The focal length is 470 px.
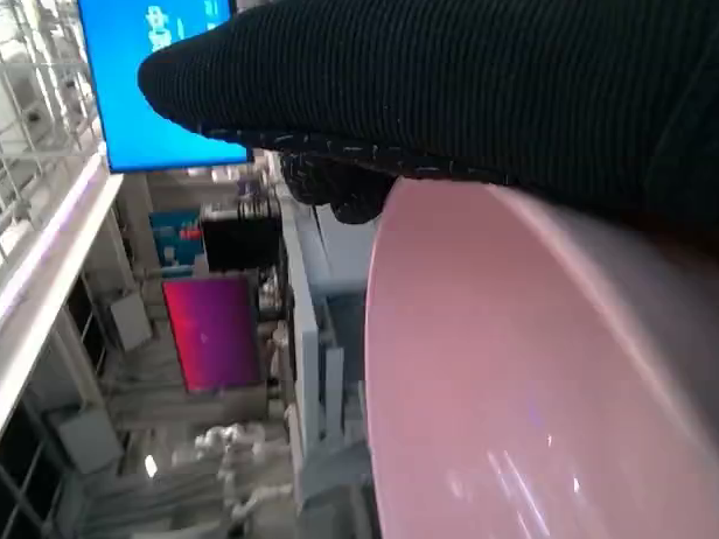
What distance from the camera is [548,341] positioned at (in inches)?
5.38

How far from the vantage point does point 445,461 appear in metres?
0.165

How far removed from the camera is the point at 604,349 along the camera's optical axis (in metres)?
0.129

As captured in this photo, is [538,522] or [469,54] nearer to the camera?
[469,54]

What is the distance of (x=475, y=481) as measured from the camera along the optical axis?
0.533 feet

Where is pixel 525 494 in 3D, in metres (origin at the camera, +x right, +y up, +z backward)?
(0.055, -0.074, -0.154)

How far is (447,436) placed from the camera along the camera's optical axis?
164 millimetres

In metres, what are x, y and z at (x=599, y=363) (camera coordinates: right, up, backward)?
(0.067, -0.026, -0.131)

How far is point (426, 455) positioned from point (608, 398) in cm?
6.4

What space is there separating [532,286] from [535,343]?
0.020 m

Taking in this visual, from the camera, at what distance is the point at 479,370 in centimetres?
15.3

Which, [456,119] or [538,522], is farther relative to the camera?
[538,522]

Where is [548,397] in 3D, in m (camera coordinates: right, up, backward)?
(0.058, -0.039, -0.145)

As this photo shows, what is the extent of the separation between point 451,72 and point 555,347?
102 millimetres

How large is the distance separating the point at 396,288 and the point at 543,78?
98 mm

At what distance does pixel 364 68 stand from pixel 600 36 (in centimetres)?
2.8

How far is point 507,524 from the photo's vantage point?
15.6cm

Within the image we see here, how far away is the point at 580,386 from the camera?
137 millimetres

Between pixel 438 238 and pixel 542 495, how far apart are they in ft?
0.301

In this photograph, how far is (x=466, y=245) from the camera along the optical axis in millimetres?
129

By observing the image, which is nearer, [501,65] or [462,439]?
[501,65]
